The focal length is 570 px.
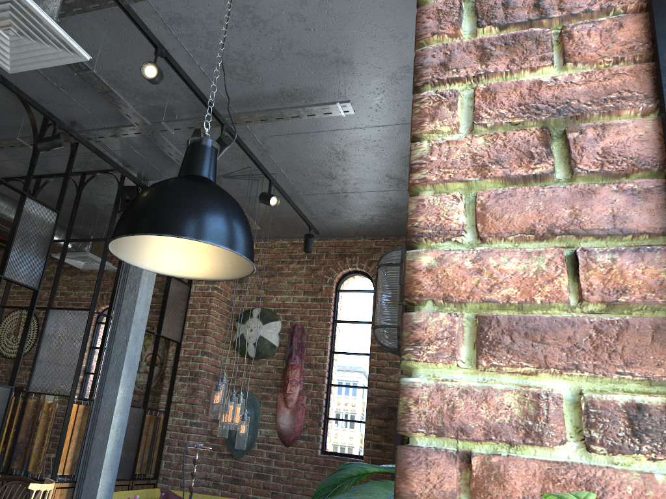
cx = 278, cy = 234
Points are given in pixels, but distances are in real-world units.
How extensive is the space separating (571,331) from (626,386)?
0.21 ft

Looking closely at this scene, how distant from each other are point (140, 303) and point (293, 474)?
6.99 ft

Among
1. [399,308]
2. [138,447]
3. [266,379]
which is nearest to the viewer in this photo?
[399,308]

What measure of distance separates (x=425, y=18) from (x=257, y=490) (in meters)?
5.30

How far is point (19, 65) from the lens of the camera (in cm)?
282

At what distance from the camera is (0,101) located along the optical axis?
13.4 ft

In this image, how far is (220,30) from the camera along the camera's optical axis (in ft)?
10.1

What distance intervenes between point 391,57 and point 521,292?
2794 mm

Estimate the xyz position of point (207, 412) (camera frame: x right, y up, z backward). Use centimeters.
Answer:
(-69, -174, -560)

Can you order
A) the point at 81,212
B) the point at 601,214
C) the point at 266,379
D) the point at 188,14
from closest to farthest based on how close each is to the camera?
the point at 601,214, the point at 188,14, the point at 266,379, the point at 81,212

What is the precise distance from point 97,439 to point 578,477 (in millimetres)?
4420

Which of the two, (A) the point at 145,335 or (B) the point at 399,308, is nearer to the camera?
(B) the point at 399,308

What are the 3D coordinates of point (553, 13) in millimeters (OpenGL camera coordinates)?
(308, 248, -644)

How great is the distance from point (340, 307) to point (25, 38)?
3978 millimetres

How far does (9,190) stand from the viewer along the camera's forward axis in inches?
226

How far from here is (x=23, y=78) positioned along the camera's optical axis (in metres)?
3.75

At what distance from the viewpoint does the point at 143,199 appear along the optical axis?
1.92 meters

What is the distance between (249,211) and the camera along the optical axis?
217 inches

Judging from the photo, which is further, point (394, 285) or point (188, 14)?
point (188, 14)

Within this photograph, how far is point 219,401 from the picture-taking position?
3.97 m

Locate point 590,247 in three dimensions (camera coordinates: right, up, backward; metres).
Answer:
(0.30, -0.01, -0.54)

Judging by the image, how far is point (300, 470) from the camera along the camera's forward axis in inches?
206

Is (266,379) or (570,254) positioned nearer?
(570,254)
